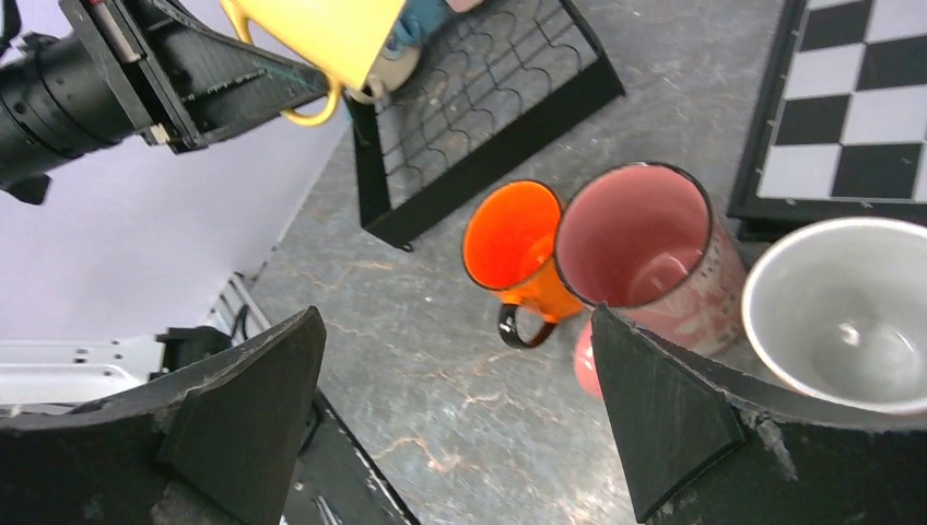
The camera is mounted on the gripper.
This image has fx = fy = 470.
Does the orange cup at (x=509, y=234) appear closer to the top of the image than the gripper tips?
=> yes
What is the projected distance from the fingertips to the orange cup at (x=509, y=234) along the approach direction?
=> 7.3 inches
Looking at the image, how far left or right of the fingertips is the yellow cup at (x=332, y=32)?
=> 2.7 inches to the left
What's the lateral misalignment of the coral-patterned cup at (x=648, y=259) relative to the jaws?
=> 5.3 inches to the right
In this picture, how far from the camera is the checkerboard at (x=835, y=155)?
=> 10.8 inches
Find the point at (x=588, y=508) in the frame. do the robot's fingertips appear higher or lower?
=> higher
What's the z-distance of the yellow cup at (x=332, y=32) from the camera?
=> 10.0 inches
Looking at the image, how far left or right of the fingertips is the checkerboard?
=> 8.7 inches to the right
